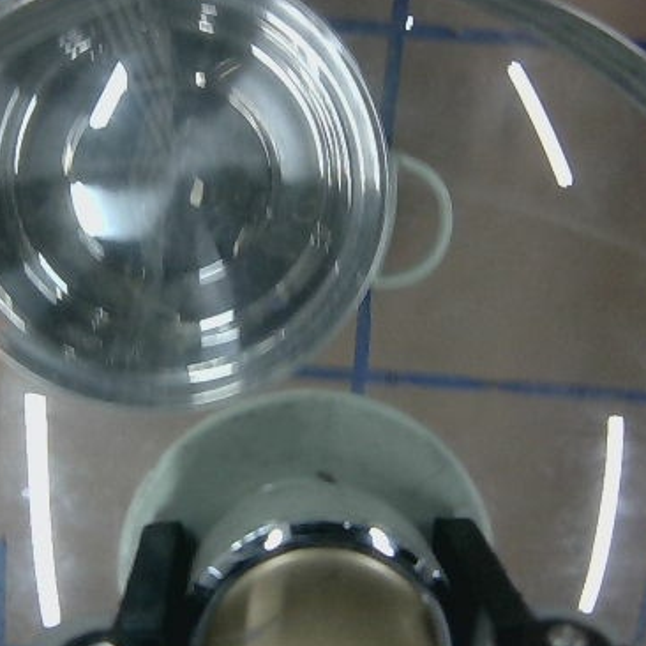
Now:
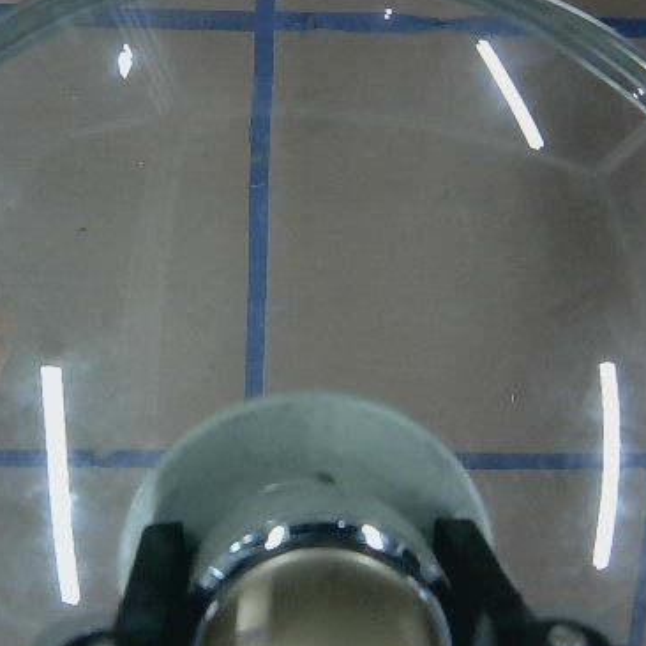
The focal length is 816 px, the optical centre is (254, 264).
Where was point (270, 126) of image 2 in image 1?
hidden
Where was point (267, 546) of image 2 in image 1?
moved
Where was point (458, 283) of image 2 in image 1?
hidden
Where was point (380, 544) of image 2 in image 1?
moved
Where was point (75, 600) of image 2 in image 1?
out of view
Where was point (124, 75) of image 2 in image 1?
hidden
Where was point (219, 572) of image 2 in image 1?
moved
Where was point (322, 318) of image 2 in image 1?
hidden
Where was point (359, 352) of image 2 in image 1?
hidden
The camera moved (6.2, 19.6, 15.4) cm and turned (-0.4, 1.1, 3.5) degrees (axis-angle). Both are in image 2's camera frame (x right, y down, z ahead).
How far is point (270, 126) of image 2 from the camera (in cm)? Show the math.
Same point in image 1: hidden, so can't triangulate
Depth ≈ 42.7 cm
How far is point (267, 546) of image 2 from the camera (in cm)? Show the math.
Same point in image 1: it moved, so can't triangulate
Depth ≈ 13.0 cm
